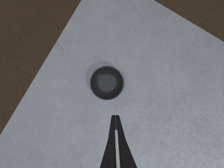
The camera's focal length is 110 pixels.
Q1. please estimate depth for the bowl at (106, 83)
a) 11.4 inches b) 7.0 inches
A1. a)

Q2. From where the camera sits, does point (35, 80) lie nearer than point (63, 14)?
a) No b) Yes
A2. b)

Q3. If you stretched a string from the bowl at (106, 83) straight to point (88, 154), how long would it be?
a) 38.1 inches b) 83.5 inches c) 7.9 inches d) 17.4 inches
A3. c)

